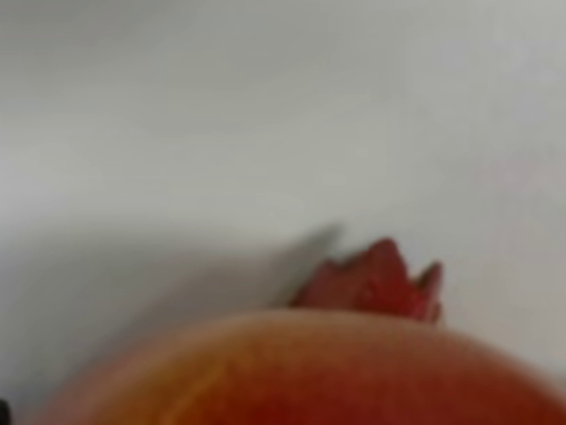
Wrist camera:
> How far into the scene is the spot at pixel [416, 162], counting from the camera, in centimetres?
That's 10.5 centimetres.
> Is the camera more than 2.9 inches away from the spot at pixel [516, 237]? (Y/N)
Y.
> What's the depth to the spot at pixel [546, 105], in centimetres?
The spot at pixel [546, 105] sits about 10.4 centimetres away.
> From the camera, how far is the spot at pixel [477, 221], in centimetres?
It's 10.7 centimetres away.
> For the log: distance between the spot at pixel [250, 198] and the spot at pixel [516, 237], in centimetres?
Around 3.0 centimetres.
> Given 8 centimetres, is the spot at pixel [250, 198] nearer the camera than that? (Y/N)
N.
